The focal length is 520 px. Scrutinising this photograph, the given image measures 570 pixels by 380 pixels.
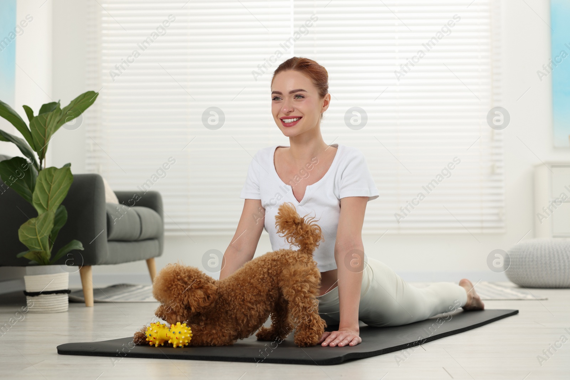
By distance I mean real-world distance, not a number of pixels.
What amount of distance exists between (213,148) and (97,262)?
6.22ft

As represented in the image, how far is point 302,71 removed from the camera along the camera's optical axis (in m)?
1.66

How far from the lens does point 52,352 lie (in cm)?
148

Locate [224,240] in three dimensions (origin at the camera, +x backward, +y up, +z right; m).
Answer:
(-4.33, -0.43, -0.50)

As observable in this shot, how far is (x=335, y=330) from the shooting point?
5.93 feet

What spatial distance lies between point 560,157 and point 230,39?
116 inches

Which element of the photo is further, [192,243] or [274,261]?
[192,243]

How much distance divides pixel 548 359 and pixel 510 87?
347 centimetres

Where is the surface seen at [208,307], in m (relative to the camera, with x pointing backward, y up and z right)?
(-1.35, -0.31, -0.20)

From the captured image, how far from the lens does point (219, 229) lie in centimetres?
431

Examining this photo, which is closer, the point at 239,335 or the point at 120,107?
the point at 239,335

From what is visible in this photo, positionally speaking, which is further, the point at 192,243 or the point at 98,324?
the point at 192,243

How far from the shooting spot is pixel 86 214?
2678mm

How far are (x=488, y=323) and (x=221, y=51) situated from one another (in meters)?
3.26

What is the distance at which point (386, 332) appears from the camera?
176 cm

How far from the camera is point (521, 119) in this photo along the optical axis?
4332 mm

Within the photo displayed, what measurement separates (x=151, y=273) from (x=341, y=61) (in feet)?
7.64

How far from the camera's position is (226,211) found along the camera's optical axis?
4324 mm

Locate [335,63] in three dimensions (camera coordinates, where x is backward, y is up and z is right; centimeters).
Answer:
(-441, 108, 43)

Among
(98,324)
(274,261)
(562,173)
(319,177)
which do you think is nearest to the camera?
(274,261)

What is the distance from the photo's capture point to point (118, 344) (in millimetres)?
1493

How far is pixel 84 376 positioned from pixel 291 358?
19.2 inches

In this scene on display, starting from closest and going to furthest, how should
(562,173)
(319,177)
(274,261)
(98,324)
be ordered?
(274,261), (319,177), (98,324), (562,173)
